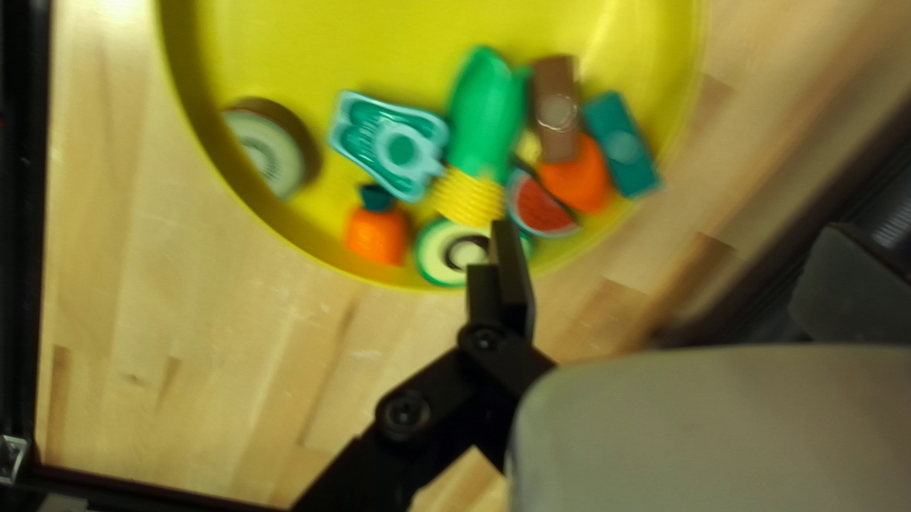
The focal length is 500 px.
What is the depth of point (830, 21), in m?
0.260
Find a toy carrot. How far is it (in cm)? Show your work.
Location: (376, 235)
Endpoints: (370, 259), (391, 195)
Apparent size = sqrt((391 - 370)^2 + (259 - 195)^2) = 67 px
True size: about 3.6 cm
Depth = focal length * true size / apparent size = 500 * 3.6 / 67 = 26.9 cm
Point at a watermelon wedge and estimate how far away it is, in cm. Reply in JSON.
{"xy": [540, 206], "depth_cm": 27.7}
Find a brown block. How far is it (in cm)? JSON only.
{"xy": [556, 108], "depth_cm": 24.3}
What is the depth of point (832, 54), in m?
0.269
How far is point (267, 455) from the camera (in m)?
0.416
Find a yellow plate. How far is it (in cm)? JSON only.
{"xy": [314, 48], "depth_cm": 24.8}
